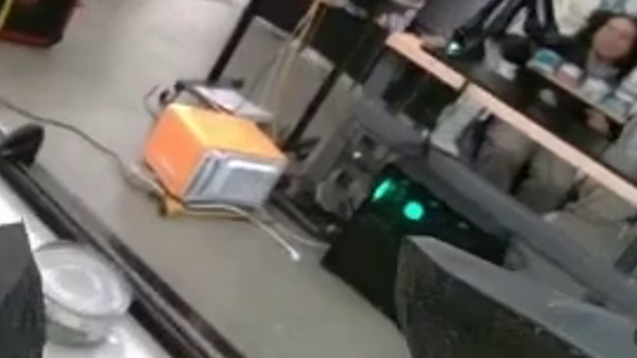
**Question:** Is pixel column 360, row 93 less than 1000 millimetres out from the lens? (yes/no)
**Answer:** No.

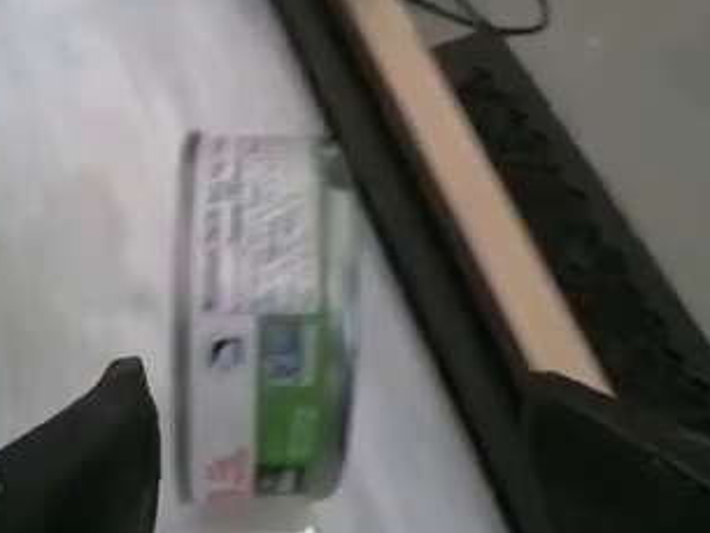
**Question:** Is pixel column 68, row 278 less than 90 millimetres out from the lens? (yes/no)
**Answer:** No.

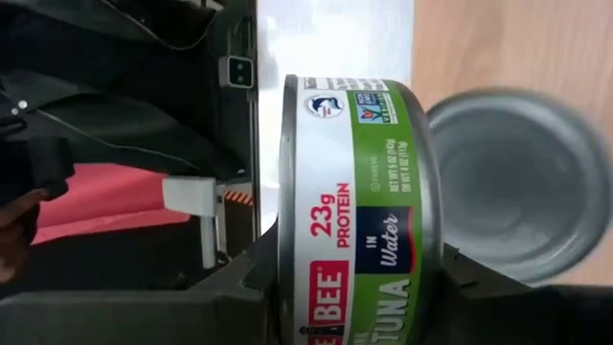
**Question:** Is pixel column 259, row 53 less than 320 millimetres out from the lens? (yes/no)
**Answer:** No.

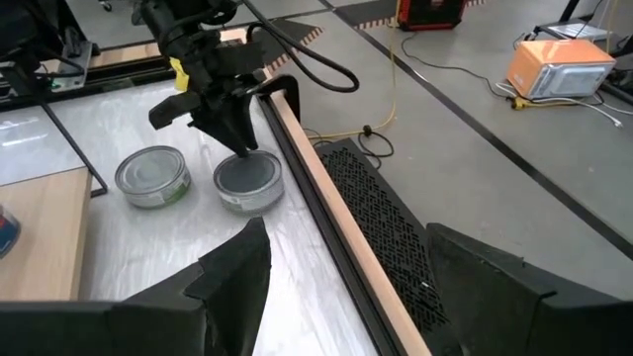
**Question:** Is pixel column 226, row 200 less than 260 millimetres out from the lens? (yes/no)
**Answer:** No.

